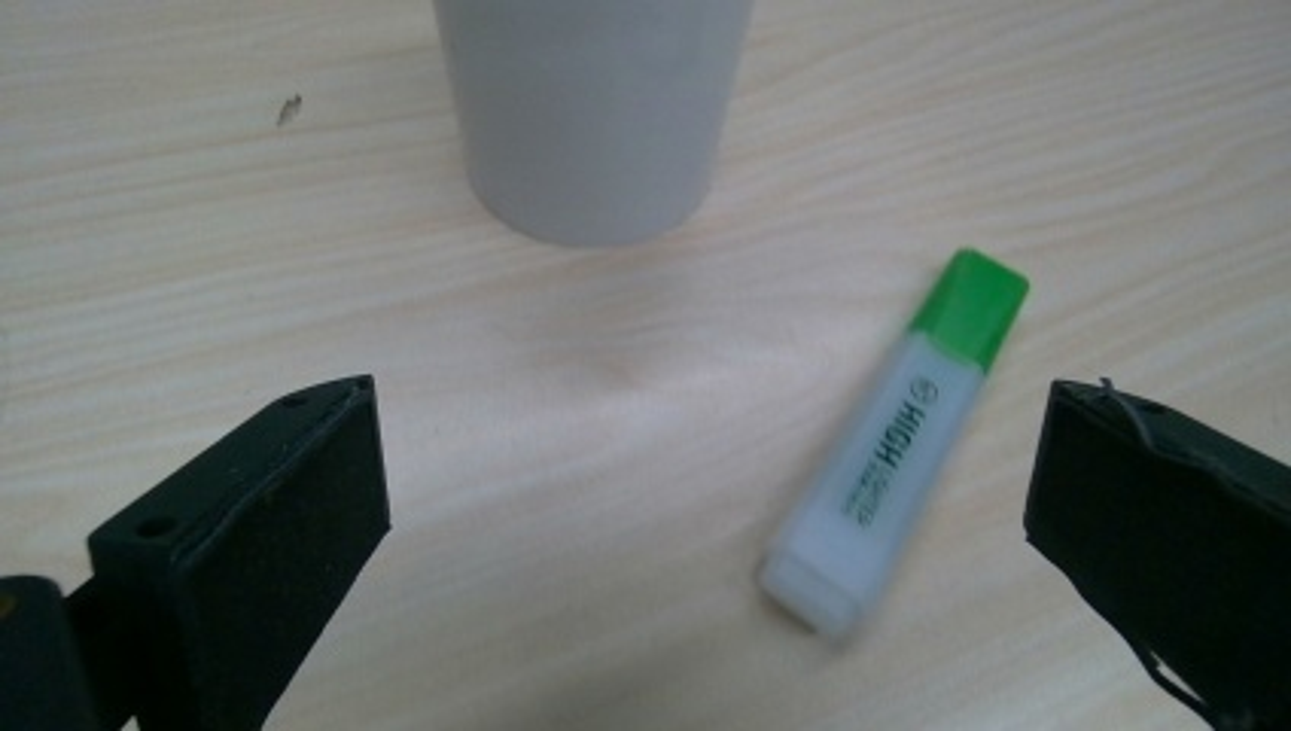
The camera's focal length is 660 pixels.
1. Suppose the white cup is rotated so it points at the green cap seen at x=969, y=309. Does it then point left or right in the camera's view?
right
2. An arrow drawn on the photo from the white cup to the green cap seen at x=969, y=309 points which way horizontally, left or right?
right
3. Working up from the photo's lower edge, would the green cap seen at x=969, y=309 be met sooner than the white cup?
yes
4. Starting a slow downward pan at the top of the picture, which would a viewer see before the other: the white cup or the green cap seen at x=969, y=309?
the white cup
